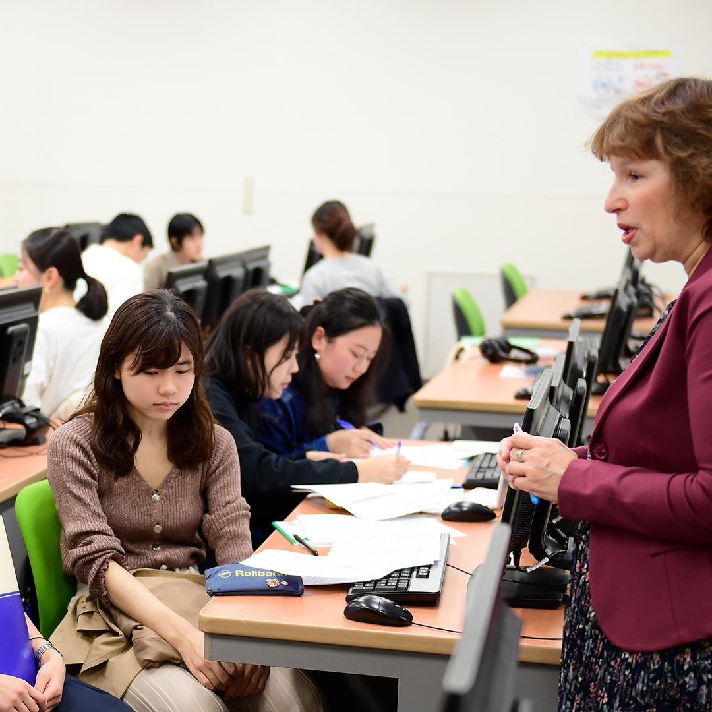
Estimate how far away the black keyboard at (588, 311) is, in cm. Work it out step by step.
Edge pixels: (563, 314), (607, 312)
True span ≈ 22.9 cm
Apparent span = √((607 - 563)² + (314 - 312)²) = 44 px
Focal length ≈ 1050 px
Distance from the camera = focal length × true span / apparent span = 1050 × 22.9 / 44 = 546.5 cm
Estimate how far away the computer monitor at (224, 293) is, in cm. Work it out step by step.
Edge pixels: (217, 257), (209, 332)
True span ≈ 35.3 cm
Apparent span = √((217 - 209)² + (332 - 257)²) = 75 px
Distance from the camera = focal length × true span / apparent span = 1050 × 35.3 / 75 = 494.2 cm
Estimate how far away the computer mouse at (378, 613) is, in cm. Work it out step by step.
Edge pixels: (344, 607), (412, 617)
True span ≈ 11.6 cm
Apparent span = √((412 - 344)² + (617 - 607)²) = 69 px
Distance from the camera = focal length × true span / apparent span = 1050 × 11.6 / 69 = 176.5 cm
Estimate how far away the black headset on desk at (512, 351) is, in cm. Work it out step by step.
Edge pixels: (480, 353), (537, 354)
True span ≈ 24.2 cm
Apparent span = √((537 - 480)² + (354 - 353)²) = 57 px
Distance from the camera = focal length × true span / apparent span = 1050 × 24.2 / 57 = 445.8 cm
